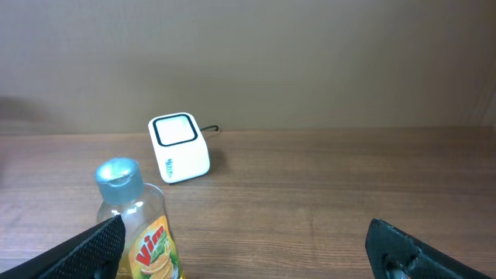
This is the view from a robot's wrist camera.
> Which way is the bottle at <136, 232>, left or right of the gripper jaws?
left
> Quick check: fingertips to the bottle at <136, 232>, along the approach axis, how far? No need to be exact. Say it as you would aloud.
seventy-six millimetres
